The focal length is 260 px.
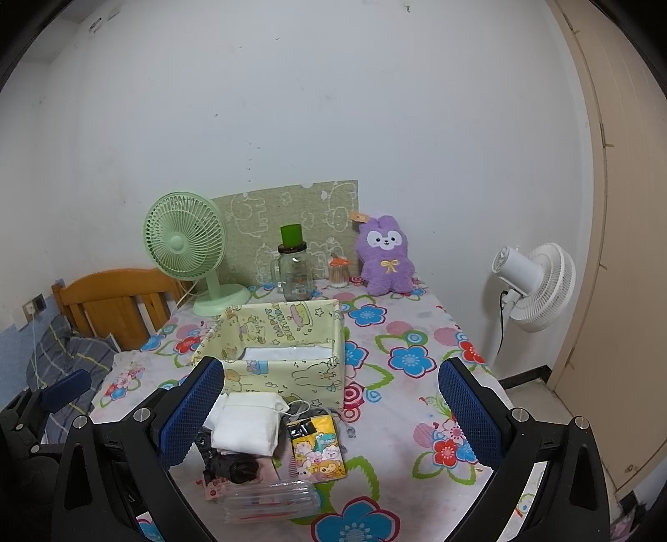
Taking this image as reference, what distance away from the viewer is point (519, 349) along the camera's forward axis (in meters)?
0.957

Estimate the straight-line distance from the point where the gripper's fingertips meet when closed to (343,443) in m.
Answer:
0.213

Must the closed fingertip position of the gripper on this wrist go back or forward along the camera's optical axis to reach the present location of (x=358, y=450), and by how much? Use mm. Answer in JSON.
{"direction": "forward", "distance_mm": 132}

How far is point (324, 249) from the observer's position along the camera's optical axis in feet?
2.457

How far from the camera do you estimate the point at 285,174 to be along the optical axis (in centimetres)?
66.1

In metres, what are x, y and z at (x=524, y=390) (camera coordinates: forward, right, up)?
(1.027, 1.055, -0.576)

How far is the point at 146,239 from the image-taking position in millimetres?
493

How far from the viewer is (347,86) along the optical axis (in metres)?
0.557

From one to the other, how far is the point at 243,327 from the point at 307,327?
11.7 cm

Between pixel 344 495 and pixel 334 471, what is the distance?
0.109ft

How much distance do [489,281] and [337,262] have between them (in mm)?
567

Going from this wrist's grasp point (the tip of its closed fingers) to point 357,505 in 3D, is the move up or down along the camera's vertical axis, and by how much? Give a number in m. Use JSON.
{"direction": "down", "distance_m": 0.190}

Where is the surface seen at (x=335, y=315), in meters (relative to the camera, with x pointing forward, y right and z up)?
(0.372, 0.005, -0.043)

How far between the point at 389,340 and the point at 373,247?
0.267m

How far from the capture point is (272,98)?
566 millimetres

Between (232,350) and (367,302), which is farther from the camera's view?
(367,302)

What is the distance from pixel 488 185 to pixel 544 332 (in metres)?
0.805

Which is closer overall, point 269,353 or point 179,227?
point 269,353

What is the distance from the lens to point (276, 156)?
639mm

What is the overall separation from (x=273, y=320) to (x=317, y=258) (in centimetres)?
36.5

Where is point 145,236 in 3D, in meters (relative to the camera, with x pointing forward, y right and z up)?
(0.489, -0.445, 0.119)

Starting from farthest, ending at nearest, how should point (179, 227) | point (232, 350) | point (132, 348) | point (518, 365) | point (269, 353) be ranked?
point (518, 365)
point (132, 348)
point (179, 227)
point (269, 353)
point (232, 350)

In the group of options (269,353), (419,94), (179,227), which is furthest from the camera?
(419,94)

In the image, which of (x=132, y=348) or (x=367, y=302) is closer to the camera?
(x=367, y=302)

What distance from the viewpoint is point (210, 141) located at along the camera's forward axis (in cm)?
60.6

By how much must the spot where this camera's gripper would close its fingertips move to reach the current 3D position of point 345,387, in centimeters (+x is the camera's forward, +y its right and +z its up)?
(23.5, 1.9, -11.6)

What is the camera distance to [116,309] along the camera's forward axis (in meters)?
0.771
